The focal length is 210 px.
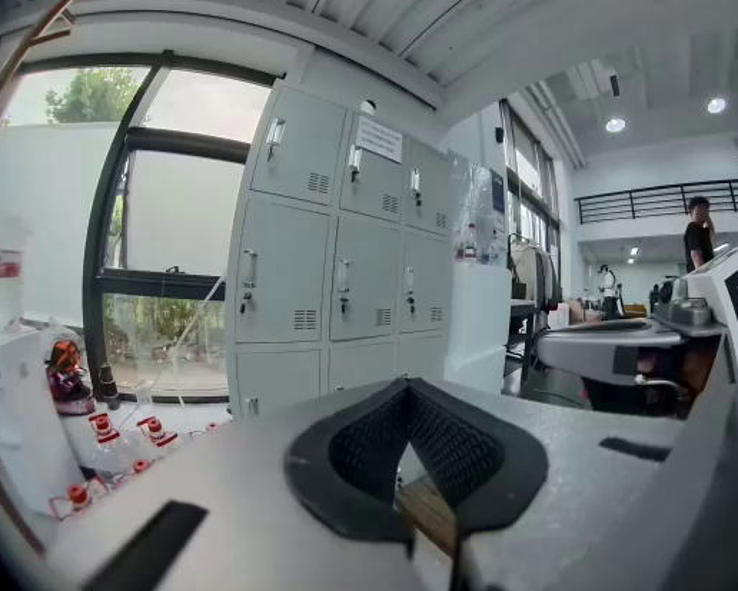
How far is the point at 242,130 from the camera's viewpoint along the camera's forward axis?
3.710 feet

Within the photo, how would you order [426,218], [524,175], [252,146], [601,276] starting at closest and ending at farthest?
[252,146] < [426,218] < [524,175] < [601,276]

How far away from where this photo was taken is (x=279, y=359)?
0.662m

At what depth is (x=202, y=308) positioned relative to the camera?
982mm

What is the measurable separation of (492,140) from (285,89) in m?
2.439

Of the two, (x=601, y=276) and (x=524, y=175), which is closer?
(x=524, y=175)

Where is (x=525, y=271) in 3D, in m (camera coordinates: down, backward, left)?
(-0.244, -1.991, -1.713)

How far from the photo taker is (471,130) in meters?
1.692

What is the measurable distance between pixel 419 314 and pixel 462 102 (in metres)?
1.747

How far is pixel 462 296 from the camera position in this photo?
990 mm

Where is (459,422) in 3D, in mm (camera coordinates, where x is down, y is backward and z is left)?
(47, -69, -31)

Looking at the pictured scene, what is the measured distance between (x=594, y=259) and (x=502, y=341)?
5.835 meters

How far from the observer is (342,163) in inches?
27.52

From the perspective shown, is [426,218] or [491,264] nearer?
[426,218]

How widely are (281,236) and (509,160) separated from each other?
367.7 cm

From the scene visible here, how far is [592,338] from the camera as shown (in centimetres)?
9.6

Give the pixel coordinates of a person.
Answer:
(698, 229)

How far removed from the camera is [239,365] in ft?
1.991
